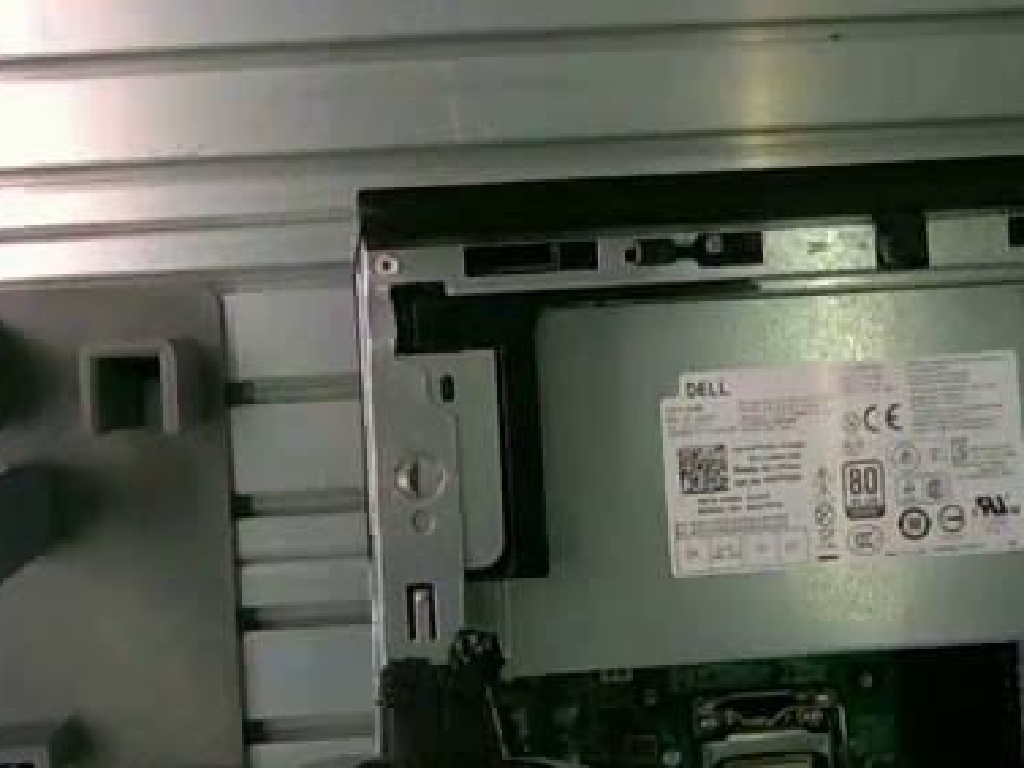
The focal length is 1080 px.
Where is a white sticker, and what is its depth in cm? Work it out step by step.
Pixel: (802, 465)
Edges: (667, 476), (1021, 449)
Size in pixels = √((1021 − 667)² + (476 − 449)²) = 355 px
Real size ≈ 7.6 cm
Distance = focal length × real size / size in pixels = 1080 × 7.6 / 355 = 23.1 cm
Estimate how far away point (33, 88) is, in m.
0.381
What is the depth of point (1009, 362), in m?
0.226
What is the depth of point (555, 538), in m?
0.222
